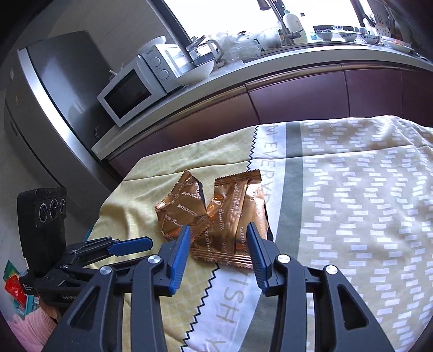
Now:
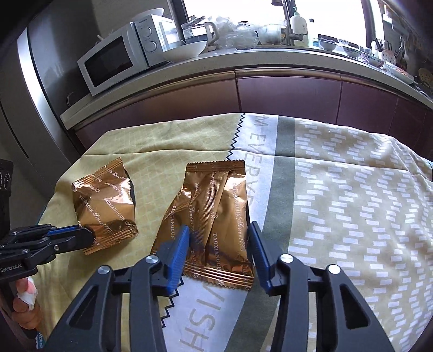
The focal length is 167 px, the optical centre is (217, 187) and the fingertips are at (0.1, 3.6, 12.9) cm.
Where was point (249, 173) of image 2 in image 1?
[266, 176]
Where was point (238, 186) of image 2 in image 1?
[257, 190]
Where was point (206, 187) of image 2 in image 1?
[232, 194]
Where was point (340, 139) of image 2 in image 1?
[341, 131]
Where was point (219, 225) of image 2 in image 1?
[244, 221]
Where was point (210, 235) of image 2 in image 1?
[237, 229]
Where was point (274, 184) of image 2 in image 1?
[286, 181]
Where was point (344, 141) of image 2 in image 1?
[345, 132]
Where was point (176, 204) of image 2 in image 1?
[209, 211]
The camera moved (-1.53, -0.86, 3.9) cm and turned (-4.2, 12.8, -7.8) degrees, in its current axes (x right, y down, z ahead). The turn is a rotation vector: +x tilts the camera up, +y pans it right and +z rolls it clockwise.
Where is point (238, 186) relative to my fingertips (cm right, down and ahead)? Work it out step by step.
Match in image 1: (257, 190)
Lens distortion: small
Without the rotation = (257, 190) rotated by (4.2, -12.8, 7.8) degrees = (219, 181)
Disparity in x = 219 - 238 = -19 px
Pixels from centre = 219 - 217 = 2 px
Depth = (focal length * move right - pixels from centre * move ahead) / disparity = (167 * (-1.53) - 2 * 3.9) / (-19) = (-255.51 - 7.8) / (-19) = -263.31 / (-19) = 13.9 cm
Right of the camera = (x - centre x) * depth / focal length = (238 - 217) * 13.9 / 167 = 1.7 cm
Down from the camera = (y - centre y) * depth / focal length = (186 - 187) * 13.9 / 167 = -0.1 cm
Offset = (right, down, depth) - fingertips = (1.7, -0.1, 13.9) - (0.1, 3.6, 12.9) = (1.6, -3.7, 1.0) cm
Between the fingers? no
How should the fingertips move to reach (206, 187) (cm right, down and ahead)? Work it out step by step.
Match in image 1: (232, 194)
Lens distortion: small
Without the rotation = (232, 194) rotated by (4.2, -12.8, 7.8) degrees = (194, 181)
Disparity in x = 194 - 206 = -12 px
Pixels from centre = 194 - 217 = -23 px
Depth = (focal length * move right - pixels from centre * move ahead) / disparity = (167 * (-1.53) - (-23) * 3.9) / (-12) = (-255.51 - (-89.7)) / (-12) = -165.81 / (-12) = 13.8 cm
Right of the camera = (x - centre x) * depth / focal length = (206 - 217) * 13.8 / 167 = -0.9 cm
Down from the camera = (y - centre y) * depth / focal length = (187 - 187) * 13.8 / 167 = 0.0 cm
Offset = (right, down, depth) - fingertips = (-0.9, 0.0, 13.8) - (0.1, 3.6, 12.9) = (-1.0, -3.6, 0.9) cm
Between the fingers? no
